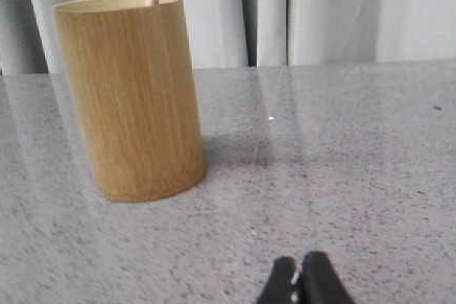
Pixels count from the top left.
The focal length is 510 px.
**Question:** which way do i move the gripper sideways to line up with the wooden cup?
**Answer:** left

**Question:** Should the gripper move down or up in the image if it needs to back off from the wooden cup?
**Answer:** down

